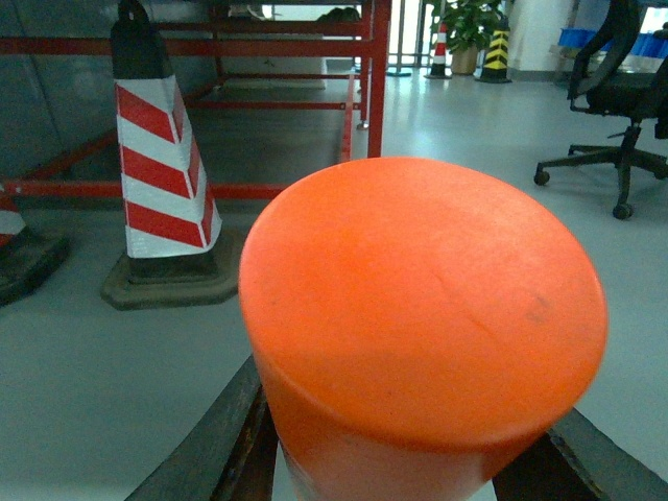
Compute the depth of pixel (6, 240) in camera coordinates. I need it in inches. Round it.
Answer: 44 in.
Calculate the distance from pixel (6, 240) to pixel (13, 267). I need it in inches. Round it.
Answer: 3 in.
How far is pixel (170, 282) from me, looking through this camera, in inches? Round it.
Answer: 43 in.
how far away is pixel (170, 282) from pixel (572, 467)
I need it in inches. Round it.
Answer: 45 in.
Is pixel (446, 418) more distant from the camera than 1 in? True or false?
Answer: True.
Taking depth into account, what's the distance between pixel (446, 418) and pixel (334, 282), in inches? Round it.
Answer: 1 in.
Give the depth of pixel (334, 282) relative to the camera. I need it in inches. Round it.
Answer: 3 in.
